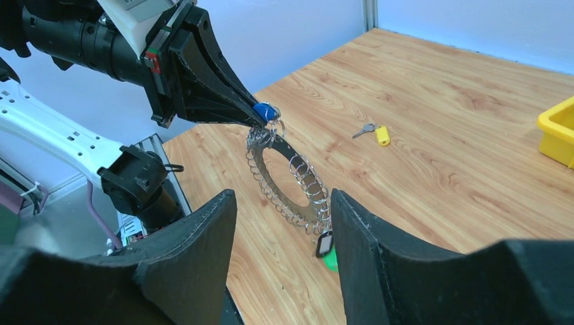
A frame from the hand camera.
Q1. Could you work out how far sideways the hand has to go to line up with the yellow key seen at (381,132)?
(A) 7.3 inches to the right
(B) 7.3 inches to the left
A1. (A)

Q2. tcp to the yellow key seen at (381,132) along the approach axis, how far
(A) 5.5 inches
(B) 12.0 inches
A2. (B)

